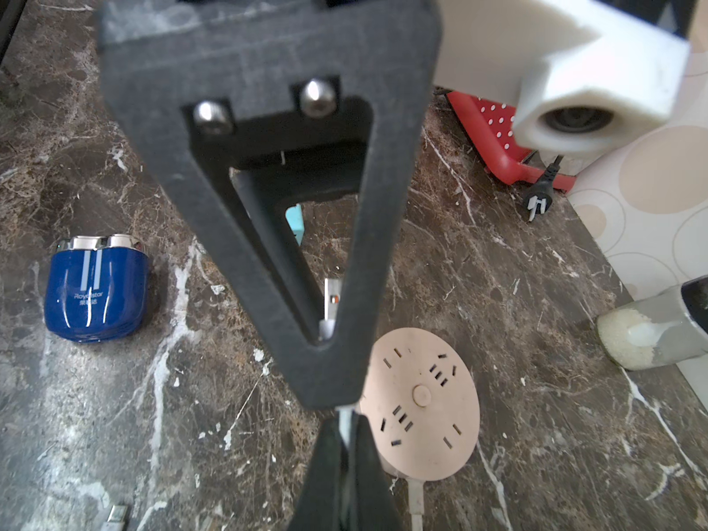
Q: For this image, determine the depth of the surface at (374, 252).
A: 66 mm
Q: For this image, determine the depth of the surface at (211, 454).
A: 196 mm
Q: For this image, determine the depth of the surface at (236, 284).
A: 66 mm
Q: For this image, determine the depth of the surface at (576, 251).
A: 423 mm
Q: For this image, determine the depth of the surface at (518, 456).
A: 262 mm
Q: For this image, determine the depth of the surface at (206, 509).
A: 183 mm
